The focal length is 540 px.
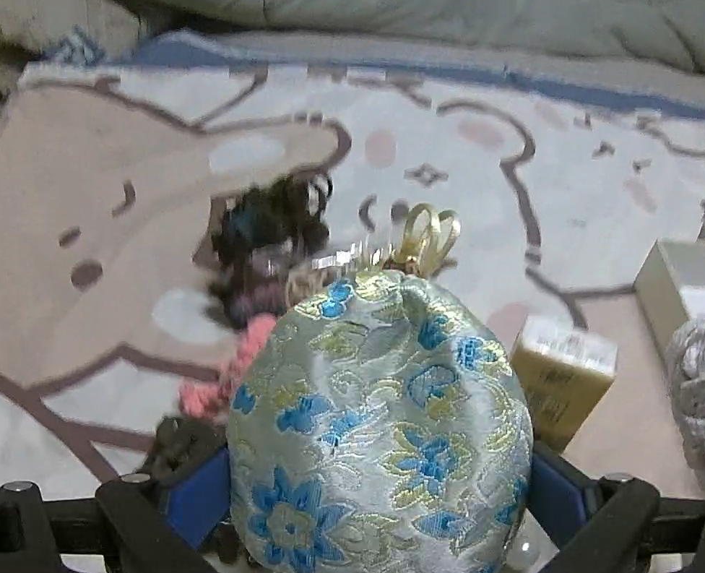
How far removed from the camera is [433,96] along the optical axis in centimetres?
53.0

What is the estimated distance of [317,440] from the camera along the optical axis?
127 millimetres

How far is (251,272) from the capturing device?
31.3cm

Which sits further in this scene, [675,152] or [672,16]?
[672,16]

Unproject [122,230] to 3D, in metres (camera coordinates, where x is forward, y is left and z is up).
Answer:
(0.389, 0.177, 0.045)

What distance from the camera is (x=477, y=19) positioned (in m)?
0.68

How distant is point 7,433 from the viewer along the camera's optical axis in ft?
0.89

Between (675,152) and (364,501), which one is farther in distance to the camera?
(675,152)

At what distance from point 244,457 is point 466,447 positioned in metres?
0.06

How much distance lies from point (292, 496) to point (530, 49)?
744 mm

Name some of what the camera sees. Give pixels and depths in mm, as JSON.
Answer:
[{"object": "brocade pouch", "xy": [379, 434], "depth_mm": 127}]

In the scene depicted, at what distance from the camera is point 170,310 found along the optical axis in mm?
344

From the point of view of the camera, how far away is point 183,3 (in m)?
0.61

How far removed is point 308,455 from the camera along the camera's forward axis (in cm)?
12.6

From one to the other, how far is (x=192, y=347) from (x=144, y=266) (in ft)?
0.27

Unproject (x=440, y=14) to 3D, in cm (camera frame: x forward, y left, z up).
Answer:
(66.6, -11.6, 37.4)

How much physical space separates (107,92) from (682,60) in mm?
860

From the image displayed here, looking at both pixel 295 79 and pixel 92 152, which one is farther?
pixel 295 79
